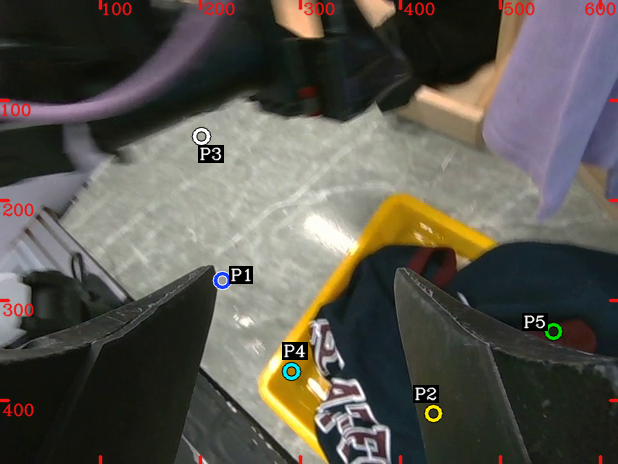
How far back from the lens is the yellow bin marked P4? 38.7 centimetres
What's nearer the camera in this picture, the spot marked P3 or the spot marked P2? The spot marked P2
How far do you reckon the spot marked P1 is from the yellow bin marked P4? 16.4 centimetres
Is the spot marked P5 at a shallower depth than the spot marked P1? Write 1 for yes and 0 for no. 1
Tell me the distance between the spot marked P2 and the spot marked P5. 22.1 centimetres
